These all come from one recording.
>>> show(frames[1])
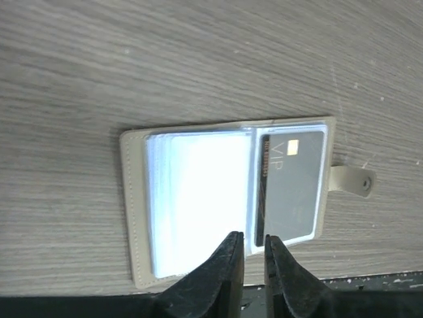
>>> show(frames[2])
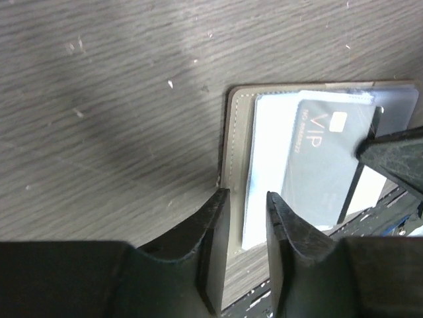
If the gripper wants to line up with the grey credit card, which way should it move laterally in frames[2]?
right
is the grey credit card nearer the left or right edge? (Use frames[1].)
right
